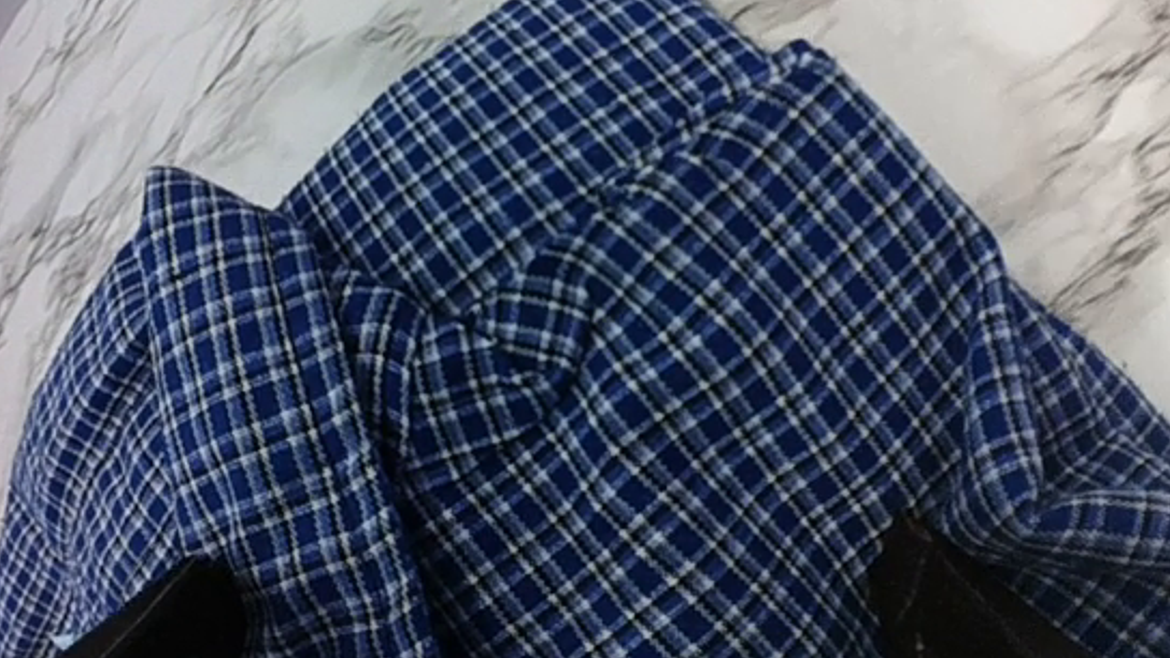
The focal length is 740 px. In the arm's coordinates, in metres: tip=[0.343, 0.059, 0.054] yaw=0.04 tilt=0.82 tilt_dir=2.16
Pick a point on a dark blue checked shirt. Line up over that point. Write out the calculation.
Dark blue checked shirt: at (547, 420)
Where the gripper would land: (561, 598)
Gap right in the picture ≈ -0.005 m
Gap up in the picture ≈ 0.026 m
Picture right, in the arm's axes = (cos(yaw), sin(yaw)) = (cos(0.04), sin(0.04)) = (0.999, 0.040)
Picture up, in the arm's axes = (-sin(yaw), cos(yaw)) = (-0.040, 0.999)
Move = gap right × picture right + gap up × picture up = -0.005 × (0.999, 0.040) + 0.026 × (-0.040, 0.999) = (-0.006, 0.026) m
Target = tip + move = (0.343, 0.059) + (-0.006, 0.026) = (0.337, 0.085) m
Distance to move = √((-0.006)² + 0.026²) = 0.027 m
Already lined up (within 0.02 m)? 0.027 ≥ 0.02, so no
